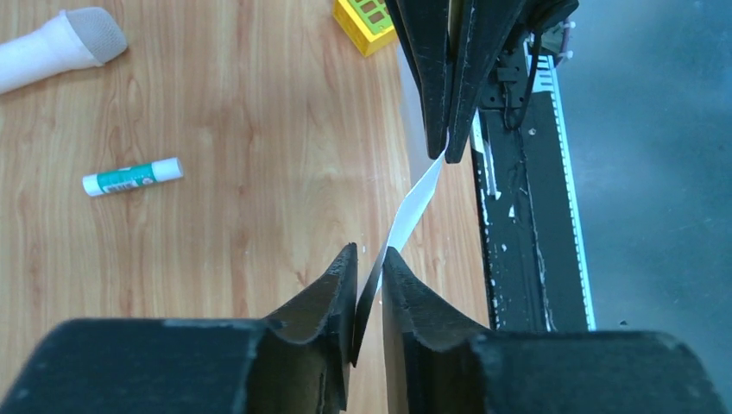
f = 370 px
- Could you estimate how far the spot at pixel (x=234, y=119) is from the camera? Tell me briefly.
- Somewhere near 38.9 centimetres.
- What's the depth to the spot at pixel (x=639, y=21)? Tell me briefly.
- 52.6 centimetres or so.
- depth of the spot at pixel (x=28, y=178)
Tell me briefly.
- I'd say 34.2 centimetres.
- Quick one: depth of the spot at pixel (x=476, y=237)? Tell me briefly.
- The depth is 43.0 centimetres.
